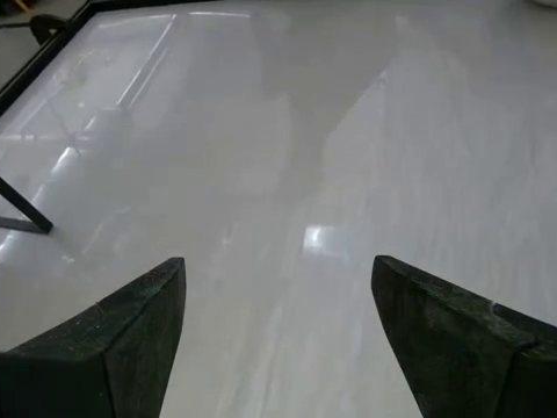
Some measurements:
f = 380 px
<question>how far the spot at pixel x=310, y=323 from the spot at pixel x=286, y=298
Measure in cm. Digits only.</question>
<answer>2.4</answer>
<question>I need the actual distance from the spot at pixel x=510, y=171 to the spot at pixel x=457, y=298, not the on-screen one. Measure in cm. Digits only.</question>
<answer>27.4</answer>
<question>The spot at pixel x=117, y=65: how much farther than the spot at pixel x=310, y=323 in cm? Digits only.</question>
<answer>25.3</answer>
